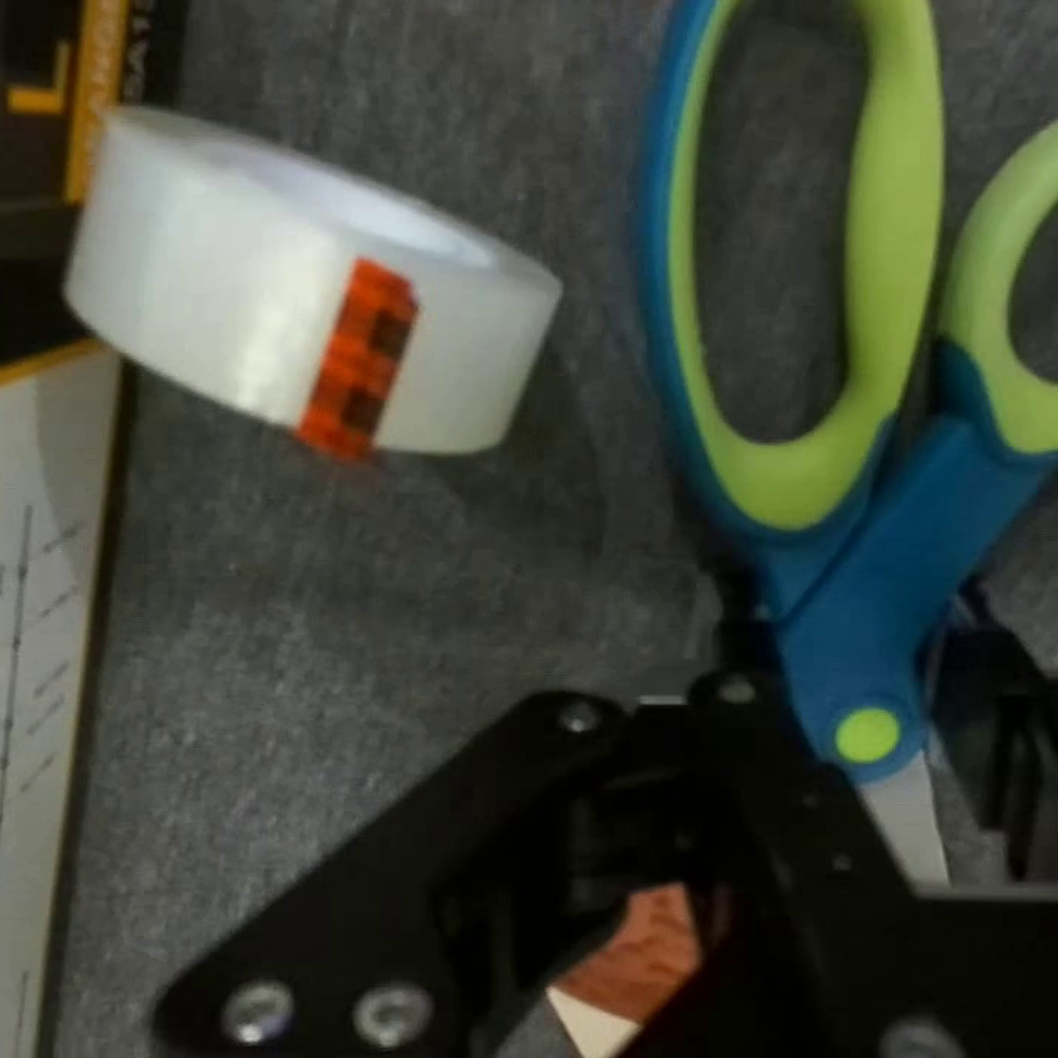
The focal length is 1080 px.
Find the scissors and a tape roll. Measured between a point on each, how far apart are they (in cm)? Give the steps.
Scissors: at (860, 523), depth ~ 15.8 cm
Tape roll: at (285, 284), depth ~ 11.2 cm
Offset in the image plane ~ 7.3 cm
Depth offset = 15.8 - 11.2 = 4.6 cm
Straight-line distance = sqrt(offset in the image plane**2 + depth offset**2) = sqrt(7.3**2 + 4.6**2) = 8.6 cm
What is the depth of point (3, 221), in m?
0.12
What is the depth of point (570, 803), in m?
0.11
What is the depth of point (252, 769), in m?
0.18
